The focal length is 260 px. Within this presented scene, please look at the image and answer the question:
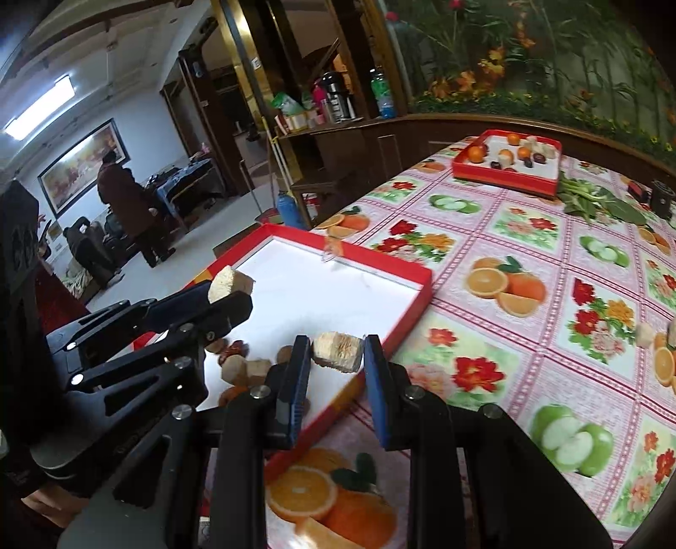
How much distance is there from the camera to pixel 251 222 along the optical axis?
250.4cm

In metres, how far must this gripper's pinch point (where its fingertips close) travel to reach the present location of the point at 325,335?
0.01

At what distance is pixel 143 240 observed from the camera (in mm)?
2420

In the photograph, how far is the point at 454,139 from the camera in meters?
1.08

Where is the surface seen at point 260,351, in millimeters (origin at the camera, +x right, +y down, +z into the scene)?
(-68, 66, 223)

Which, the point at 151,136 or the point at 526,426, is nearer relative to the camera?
the point at 526,426

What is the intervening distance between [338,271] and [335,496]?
0.22m

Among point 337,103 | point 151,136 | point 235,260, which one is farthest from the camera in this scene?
point 151,136

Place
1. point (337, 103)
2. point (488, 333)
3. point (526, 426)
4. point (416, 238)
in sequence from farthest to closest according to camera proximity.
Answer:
point (337, 103)
point (416, 238)
point (488, 333)
point (526, 426)

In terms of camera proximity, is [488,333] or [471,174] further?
[471,174]

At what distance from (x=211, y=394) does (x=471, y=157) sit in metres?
0.56

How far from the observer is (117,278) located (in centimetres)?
284.8

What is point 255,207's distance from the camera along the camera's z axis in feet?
9.28

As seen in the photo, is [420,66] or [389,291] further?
[420,66]

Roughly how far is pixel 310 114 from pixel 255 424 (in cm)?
203.1

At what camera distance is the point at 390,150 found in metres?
1.34

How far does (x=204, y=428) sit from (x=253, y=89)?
2331mm

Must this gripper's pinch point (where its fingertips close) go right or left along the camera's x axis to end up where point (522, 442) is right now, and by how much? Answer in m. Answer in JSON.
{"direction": "right", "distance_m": 0.051}

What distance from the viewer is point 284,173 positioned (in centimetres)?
200.7

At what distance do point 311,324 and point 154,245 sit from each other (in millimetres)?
3173

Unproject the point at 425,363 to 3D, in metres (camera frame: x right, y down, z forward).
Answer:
(0.070, 0.065, 0.185)

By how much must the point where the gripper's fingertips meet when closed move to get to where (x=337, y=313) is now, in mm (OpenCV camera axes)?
(1, -5, 108)

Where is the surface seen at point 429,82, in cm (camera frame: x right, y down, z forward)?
(50.1, -103.9, 102.2)

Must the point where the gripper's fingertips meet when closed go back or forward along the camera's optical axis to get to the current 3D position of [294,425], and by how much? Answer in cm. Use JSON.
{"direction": "back", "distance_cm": 6.1}

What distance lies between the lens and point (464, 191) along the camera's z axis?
1.202ft

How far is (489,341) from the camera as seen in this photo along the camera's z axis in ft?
0.59

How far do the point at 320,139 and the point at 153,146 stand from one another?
152.12 inches
